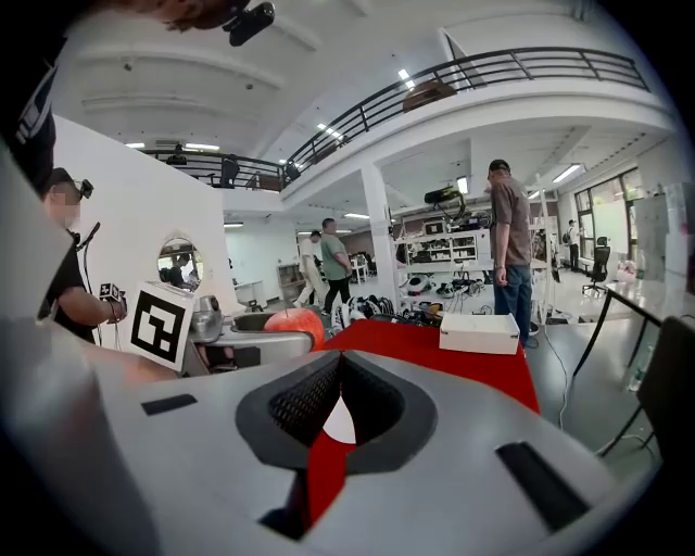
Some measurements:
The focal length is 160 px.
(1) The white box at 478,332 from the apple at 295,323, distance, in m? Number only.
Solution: 0.510
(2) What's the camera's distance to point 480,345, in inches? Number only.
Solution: 15.4
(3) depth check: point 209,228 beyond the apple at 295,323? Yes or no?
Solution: Yes
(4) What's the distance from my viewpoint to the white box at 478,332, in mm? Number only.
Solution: 395
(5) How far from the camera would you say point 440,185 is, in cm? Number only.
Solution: 353.7
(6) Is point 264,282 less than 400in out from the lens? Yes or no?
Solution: Yes
